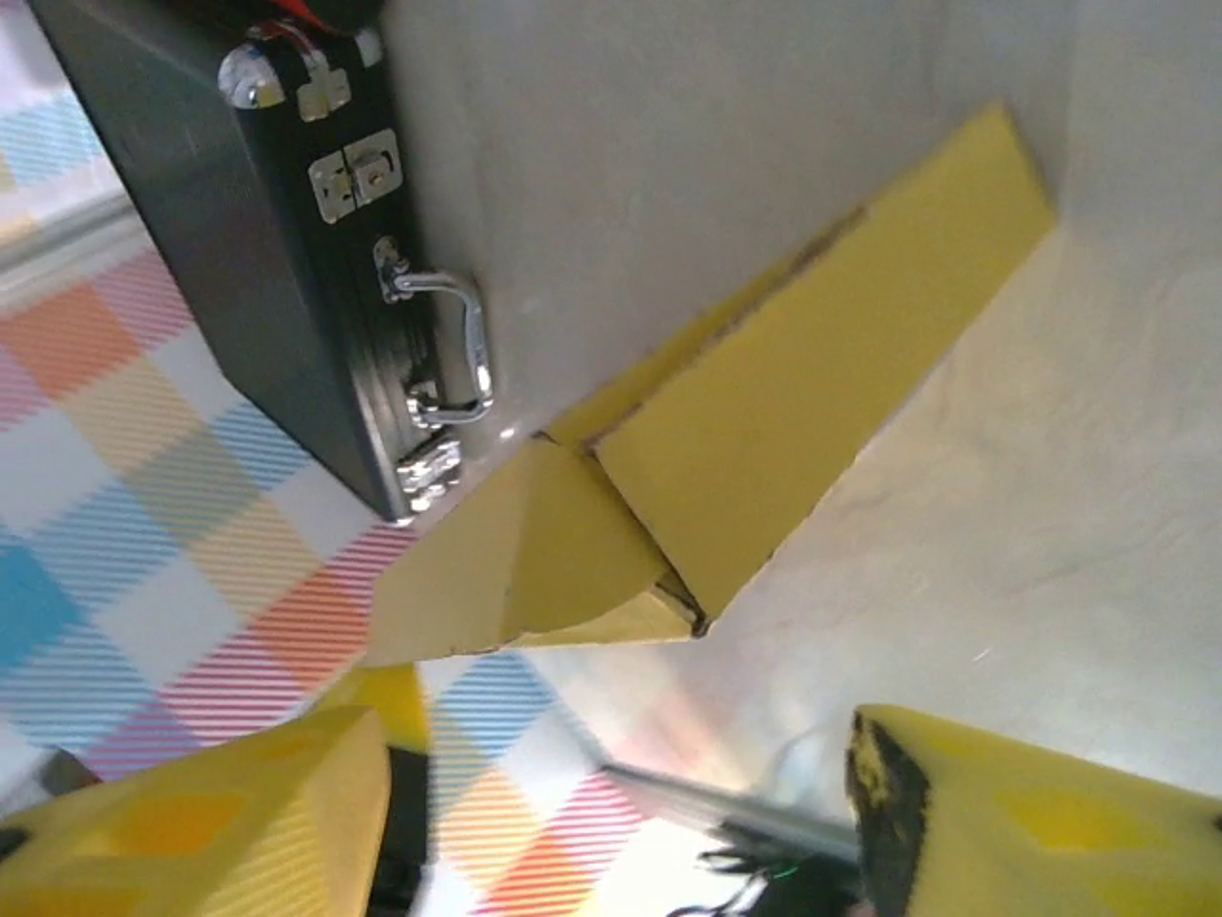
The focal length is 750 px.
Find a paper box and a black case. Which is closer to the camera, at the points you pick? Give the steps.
Paper box: pixel (625, 524), depth ≈ 10.7 cm
Black case: pixel (243, 123), depth ≈ 26.9 cm
Compare the depths: 10.7 < 26.9
Closer to the camera: paper box
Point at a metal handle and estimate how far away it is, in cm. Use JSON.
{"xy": [401, 285], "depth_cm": 34.3}
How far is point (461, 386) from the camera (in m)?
0.427
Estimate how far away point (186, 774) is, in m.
0.073
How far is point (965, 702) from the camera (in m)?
0.295
